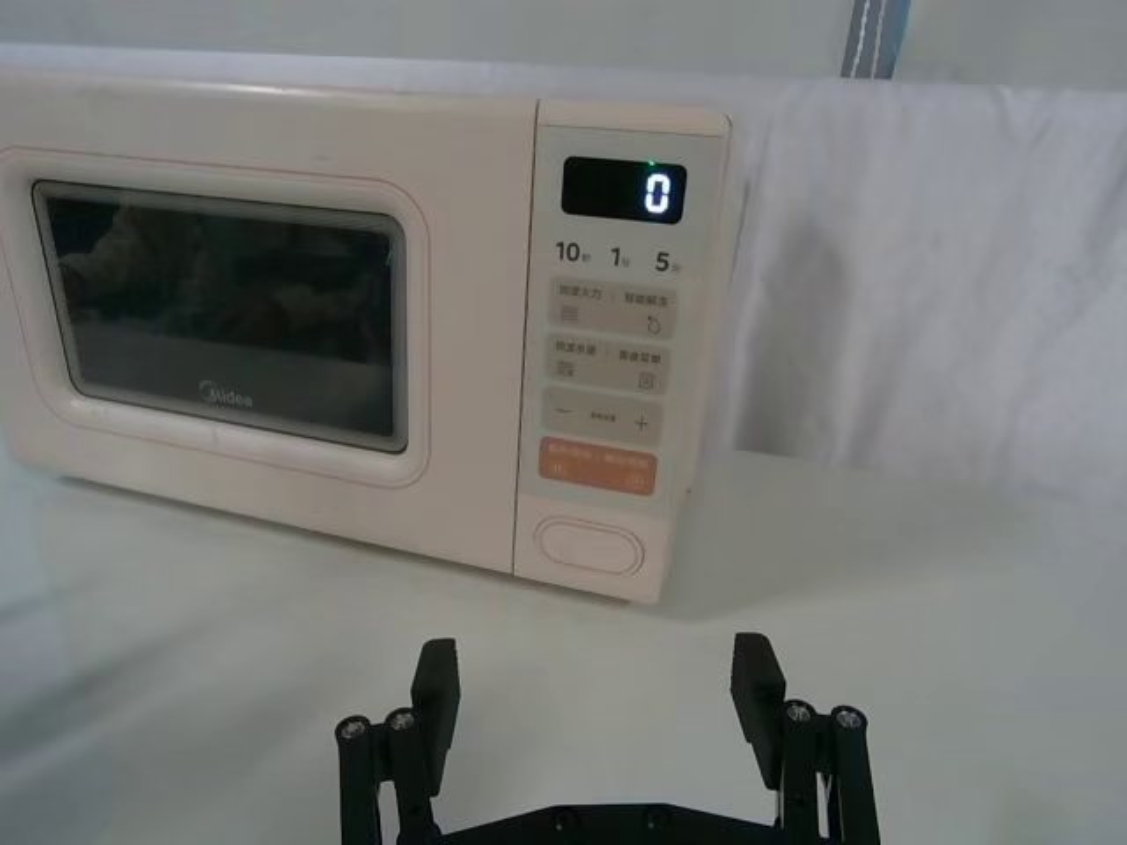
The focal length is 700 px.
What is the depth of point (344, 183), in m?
0.323
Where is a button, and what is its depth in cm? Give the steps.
Position in the image: (594, 543)
Endpoints: (536, 537), (642, 554)
Apparent span = sqrt((642 - 536)**2 + (554 - 537)**2) = 107 px
Actual span ~ 5.6 cm
Depth = focal length * actual span / apparent span = 700 * 5.6 / 107 = 36.6 cm
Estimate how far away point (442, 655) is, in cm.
16.4
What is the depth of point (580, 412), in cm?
33.4
